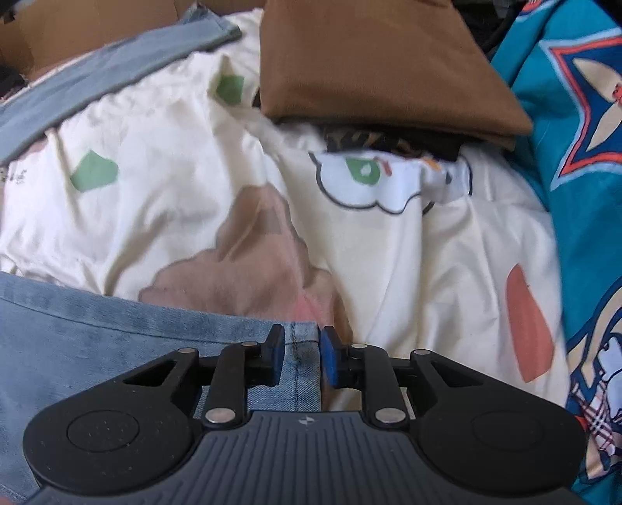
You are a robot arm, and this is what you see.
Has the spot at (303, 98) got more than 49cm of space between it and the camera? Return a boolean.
false
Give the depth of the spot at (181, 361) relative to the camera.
Somewhere near 8.1cm.
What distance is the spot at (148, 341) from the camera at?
16.7cm.
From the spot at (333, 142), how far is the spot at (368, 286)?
~13.1cm
